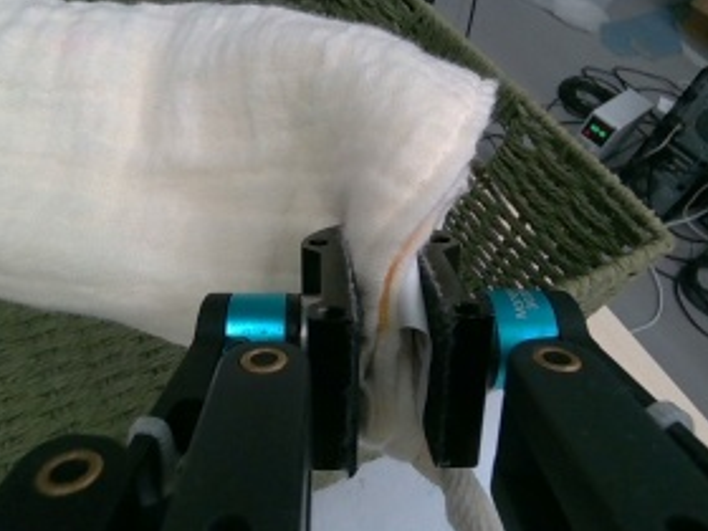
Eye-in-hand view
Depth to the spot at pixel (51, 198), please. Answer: 13.4 cm
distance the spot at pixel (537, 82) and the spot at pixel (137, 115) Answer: 180.7 cm
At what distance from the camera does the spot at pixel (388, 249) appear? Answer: 9.4 cm
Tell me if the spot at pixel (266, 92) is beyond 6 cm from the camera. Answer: yes
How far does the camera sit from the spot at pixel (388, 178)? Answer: 9.9 cm
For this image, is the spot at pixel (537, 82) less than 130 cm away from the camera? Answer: no
